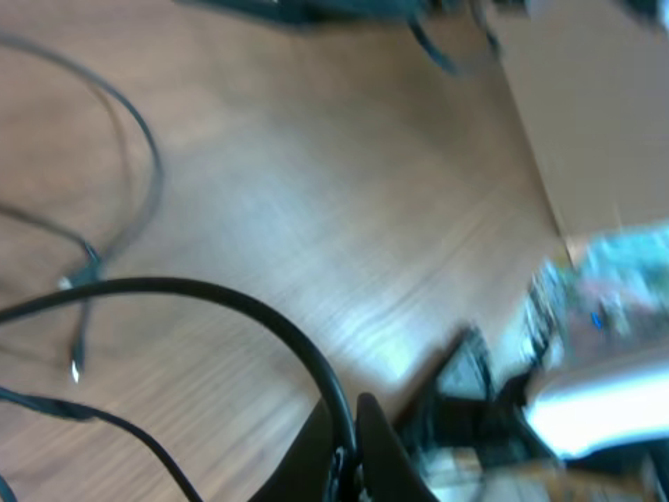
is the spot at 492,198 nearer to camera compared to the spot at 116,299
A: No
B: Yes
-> A
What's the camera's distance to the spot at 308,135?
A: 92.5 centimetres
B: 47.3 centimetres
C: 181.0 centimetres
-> B
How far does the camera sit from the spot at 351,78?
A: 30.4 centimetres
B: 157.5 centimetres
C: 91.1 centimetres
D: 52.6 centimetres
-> D
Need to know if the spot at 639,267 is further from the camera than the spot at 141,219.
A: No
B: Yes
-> B
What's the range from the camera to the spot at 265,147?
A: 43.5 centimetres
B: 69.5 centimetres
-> A
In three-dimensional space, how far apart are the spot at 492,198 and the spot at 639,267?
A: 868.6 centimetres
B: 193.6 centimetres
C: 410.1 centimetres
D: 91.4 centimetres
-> B
